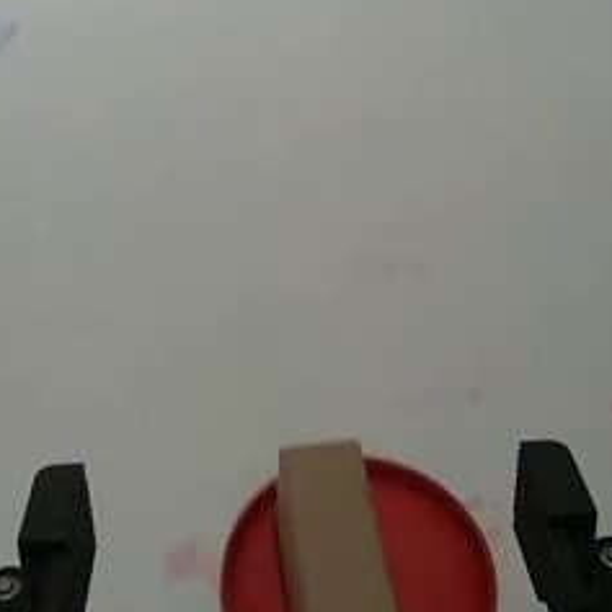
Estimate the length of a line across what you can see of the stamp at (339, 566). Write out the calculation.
Real size: about 2.0 cm
Endpoints: (285, 574), (382, 560)
Apparent size = sqrt((382 - 285)^2 + (574 - 560)^2) = 98 px
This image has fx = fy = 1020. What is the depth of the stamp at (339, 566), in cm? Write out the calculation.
Distance = focal length * real size / apparent size = 1020 * 2.0 / 98 = 20.8 cm
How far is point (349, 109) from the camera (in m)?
0.37
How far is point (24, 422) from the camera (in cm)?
27.4
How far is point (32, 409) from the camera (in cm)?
27.7
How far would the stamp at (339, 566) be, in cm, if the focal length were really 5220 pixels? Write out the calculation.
Distance = focal length * real size / apparent size = 5220 * 2.0 / 98 = 106.5 cm
